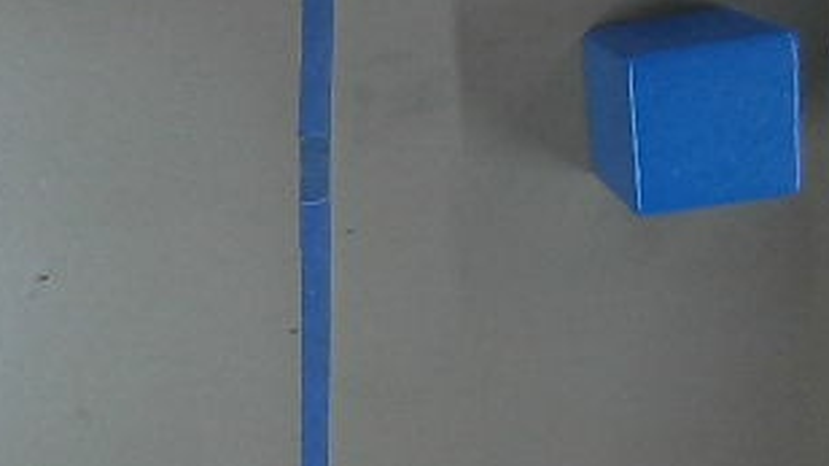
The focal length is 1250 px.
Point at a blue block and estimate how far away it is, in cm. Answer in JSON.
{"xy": [690, 92], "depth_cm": 35.8}
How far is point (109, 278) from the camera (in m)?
0.430
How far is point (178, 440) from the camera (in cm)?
44.9
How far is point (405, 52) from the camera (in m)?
0.406
